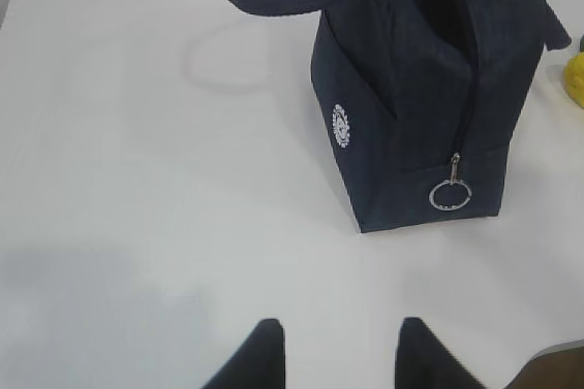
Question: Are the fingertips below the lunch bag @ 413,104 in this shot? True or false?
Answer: True

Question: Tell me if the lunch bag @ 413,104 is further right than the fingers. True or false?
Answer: True

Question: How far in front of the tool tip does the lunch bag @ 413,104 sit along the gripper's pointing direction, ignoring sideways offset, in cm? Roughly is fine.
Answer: 22cm

